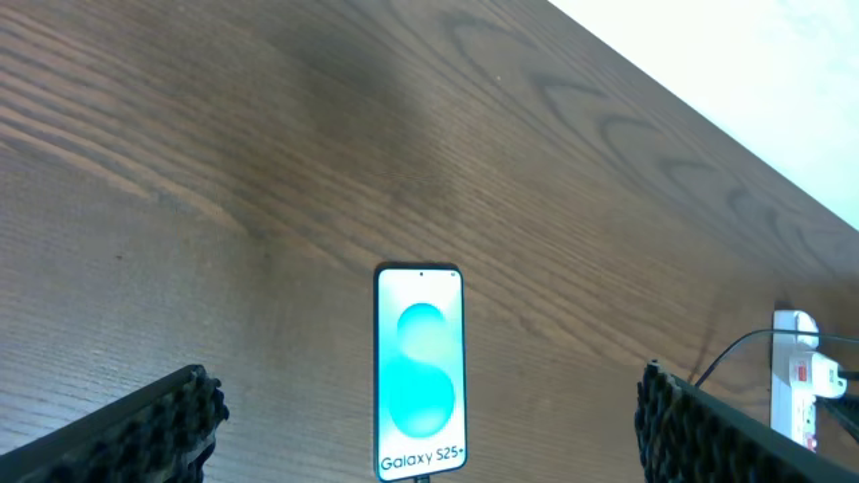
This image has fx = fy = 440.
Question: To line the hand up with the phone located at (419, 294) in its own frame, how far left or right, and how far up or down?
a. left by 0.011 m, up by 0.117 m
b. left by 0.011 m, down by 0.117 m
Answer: b

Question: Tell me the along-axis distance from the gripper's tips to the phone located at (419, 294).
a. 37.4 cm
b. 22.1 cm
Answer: b

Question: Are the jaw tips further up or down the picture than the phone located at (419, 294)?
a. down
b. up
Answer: a

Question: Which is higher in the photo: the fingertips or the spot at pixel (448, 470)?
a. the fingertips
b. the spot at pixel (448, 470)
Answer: a

